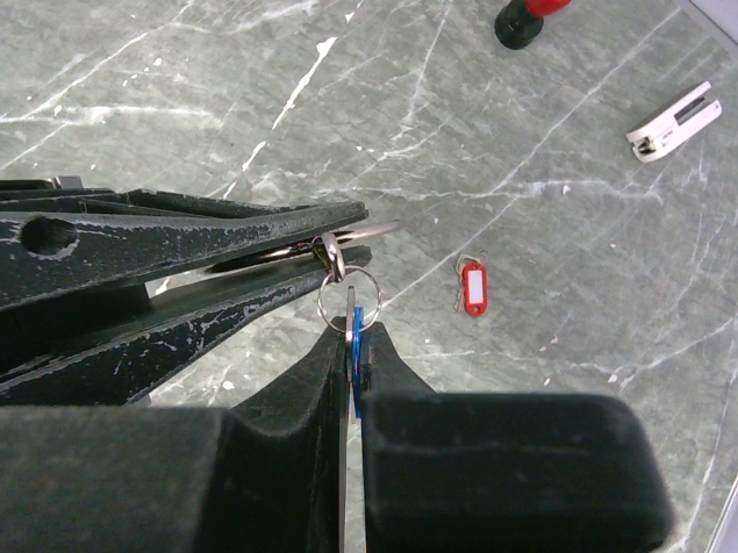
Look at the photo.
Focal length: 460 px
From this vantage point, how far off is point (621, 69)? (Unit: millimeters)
461 mm, roughly.

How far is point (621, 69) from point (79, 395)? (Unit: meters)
About 0.542 m apart.

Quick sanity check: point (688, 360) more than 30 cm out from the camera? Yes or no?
yes

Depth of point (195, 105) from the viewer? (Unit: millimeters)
I'd estimate 368 mm.

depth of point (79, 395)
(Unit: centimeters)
Close to 9.6 cm.

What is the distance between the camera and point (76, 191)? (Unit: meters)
The camera is 0.134 m from point (76, 191).

